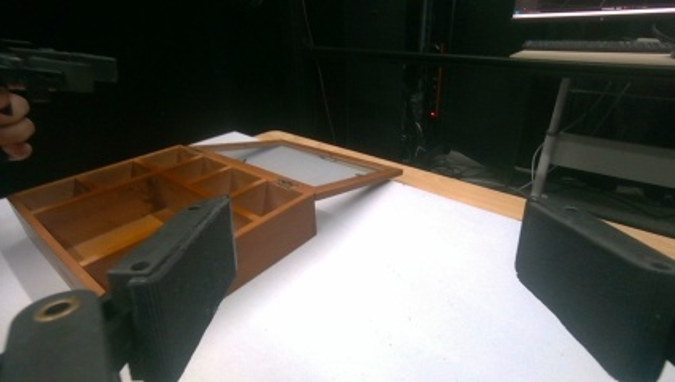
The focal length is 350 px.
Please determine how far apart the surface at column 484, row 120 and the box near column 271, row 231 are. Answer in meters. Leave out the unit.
1.90

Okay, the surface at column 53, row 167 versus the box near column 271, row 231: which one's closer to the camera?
box near column 271, row 231

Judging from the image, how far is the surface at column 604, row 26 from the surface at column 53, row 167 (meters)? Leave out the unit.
2.09

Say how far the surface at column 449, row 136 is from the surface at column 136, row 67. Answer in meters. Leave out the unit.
1.83

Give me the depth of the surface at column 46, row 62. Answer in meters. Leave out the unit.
0.29

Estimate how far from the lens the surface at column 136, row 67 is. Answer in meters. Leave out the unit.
1.08

